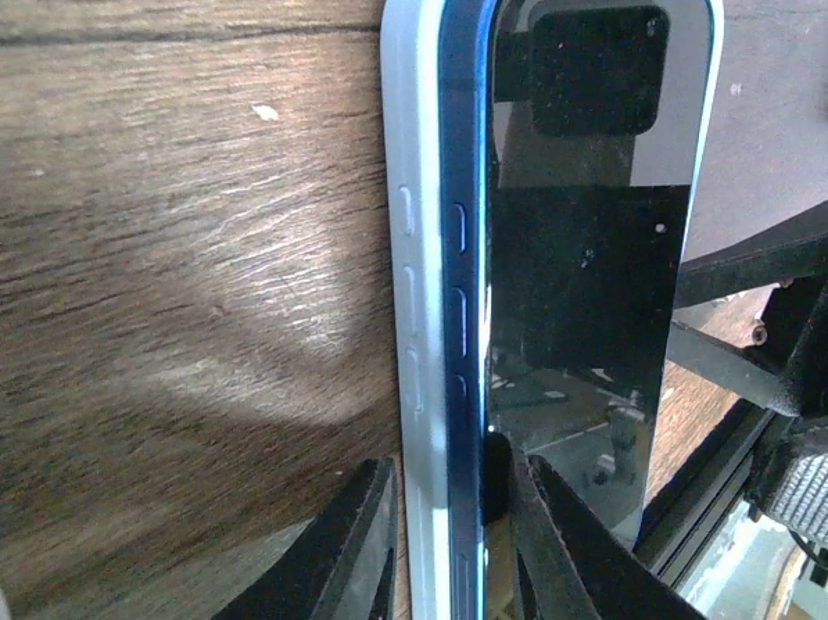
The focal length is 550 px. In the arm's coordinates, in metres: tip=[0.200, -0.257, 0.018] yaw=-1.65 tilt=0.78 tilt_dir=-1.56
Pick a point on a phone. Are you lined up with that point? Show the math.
Phone: pixel (549, 79)
Going straight down, the gripper lands at: (452, 489)
Offset right in the picture ≈ 0.012 m
Offset up in the picture ≈ 0.066 m
Picture right, in the arm's axes = (cos(yaw), sin(yaw)) = (cos(-1.65), sin(-1.65)) = (-0.079, -0.997)
Picture up, in the arm's axes = (-sin(yaw), cos(yaw)) = (0.997, -0.079)
Move = offset right × picture right + offset up × picture up = 0.012 × (-0.079, -0.997) + 0.066 × (0.997, -0.079) = (0.065, -0.017) m
New position = tip + move = (0.200, -0.257) + (0.065, -0.017) = (0.265, -0.274) m
Length of the move = √(0.065² + (-0.017)²) = 0.067 m
Lined up (within 0.02 m)? 0.067 ≥ 0.02, so no
